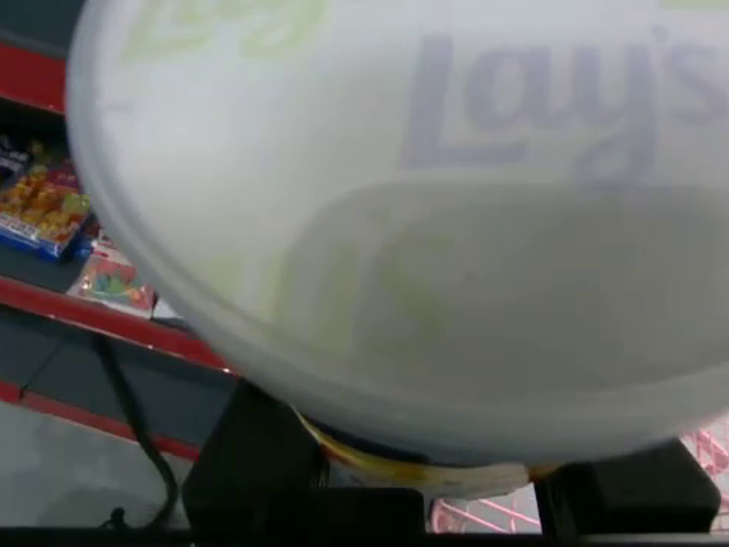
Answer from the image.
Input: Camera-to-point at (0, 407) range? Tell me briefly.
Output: Measured from the camera, the point at (0, 407) is 1.082m away.
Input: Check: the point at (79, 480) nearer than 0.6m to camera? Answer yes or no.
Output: No
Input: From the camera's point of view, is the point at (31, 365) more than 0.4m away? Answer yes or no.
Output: Yes
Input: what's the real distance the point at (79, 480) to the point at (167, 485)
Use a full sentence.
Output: Taking depth into account, the point at (79, 480) and the point at (167, 485) are 0.181m apart.
